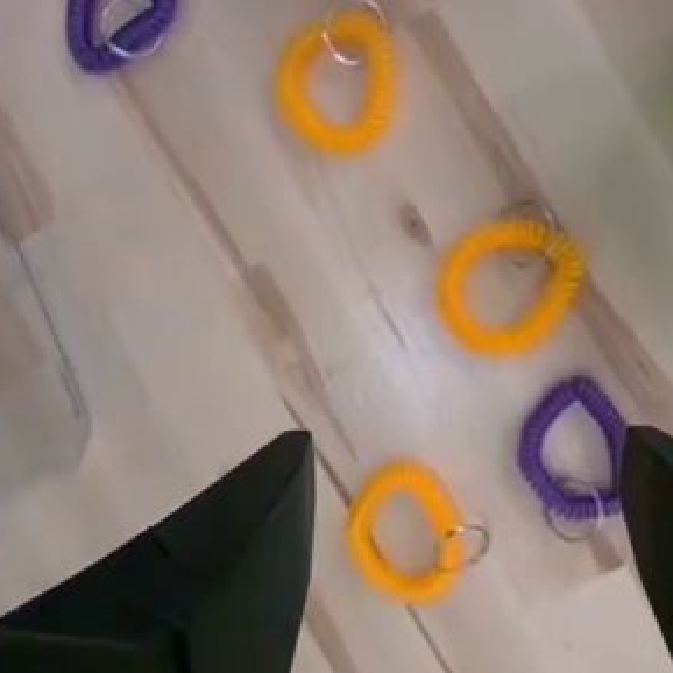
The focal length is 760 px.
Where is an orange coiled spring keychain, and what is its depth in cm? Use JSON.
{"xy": [355, 29], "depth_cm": 28.9}
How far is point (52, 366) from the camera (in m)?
0.334
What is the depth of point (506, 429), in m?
0.298
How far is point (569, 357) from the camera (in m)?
0.290
